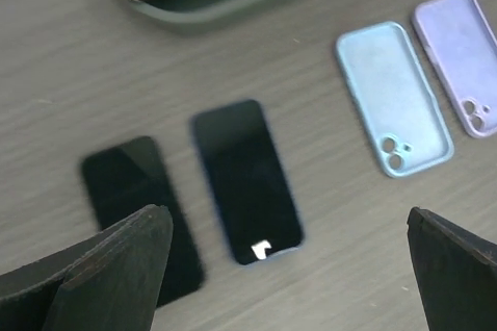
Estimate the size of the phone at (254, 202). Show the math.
Physical size ≈ 14.5 cm
Edges: (223, 107), (272, 255)
Apparent size = √((272 − 223)² + (255 − 107)²) = 156 px
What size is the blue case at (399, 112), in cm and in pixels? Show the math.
Physical size ≈ 15.5 cm
Edges: (366, 28), (422, 169)
Apparent size = √((422 − 366)² + (169 − 28)²) = 152 px
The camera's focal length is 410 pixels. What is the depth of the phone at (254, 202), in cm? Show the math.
Depth = focal length × physical size ÷ apparent size = 410 × 14.5 ÷ 156 = 38.1 cm
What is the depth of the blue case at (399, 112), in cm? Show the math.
Depth = focal length × physical size ÷ apparent size = 410 × 15.5 ÷ 152 = 41.8 cm
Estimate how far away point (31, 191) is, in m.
0.351
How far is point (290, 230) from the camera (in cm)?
37.5
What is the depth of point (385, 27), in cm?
42.3
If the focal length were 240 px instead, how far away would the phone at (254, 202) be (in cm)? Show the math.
Depth = focal length × physical size ÷ apparent size = 240 × 14.5 ÷ 156 = 22.3 cm
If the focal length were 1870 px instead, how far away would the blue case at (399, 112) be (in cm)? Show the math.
Depth = focal length × physical size ÷ apparent size = 1870 × 15.5 ÷ 152 = 190.7 cm
